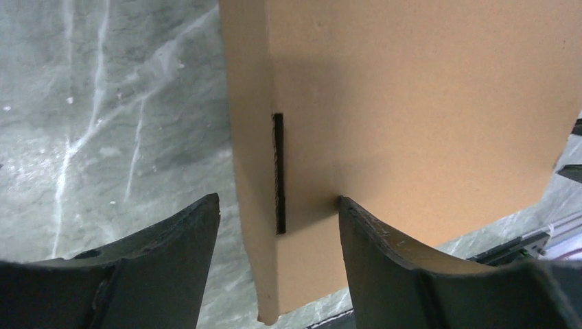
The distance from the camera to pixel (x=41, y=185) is 5.7 inches.
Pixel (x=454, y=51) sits 5.5 inches from the camera.
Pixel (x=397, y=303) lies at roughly 2.6 inches from the camera.
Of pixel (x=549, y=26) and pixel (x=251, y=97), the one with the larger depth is pixel (x=549, y=26).
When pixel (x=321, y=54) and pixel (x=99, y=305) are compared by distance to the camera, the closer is pixel (x=99, y=305).
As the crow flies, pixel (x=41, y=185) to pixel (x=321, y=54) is 5.8 inches.
